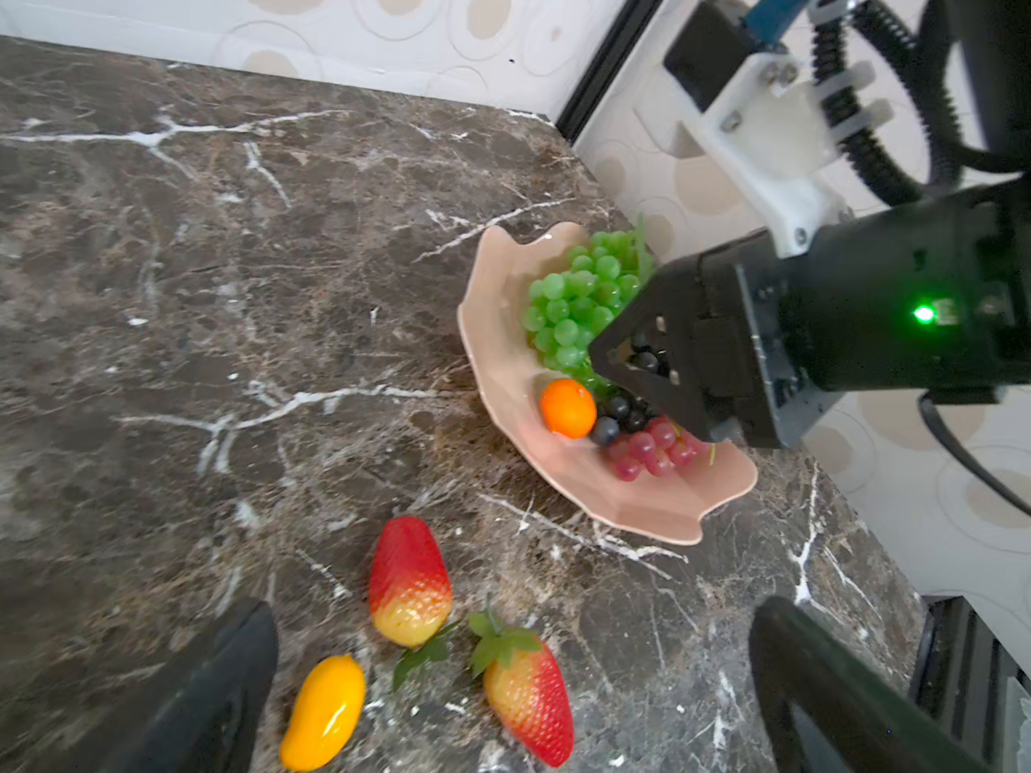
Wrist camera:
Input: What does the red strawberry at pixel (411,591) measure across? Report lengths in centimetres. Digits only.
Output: 3.8
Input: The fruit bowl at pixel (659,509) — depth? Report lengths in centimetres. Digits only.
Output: 32.9
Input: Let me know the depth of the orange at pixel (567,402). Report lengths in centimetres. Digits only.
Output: 35.6
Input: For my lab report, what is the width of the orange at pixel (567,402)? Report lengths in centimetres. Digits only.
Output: 4.2
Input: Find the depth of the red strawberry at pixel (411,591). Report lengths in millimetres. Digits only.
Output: 232
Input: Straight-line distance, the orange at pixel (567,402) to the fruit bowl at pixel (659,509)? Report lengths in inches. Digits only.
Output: 3.6
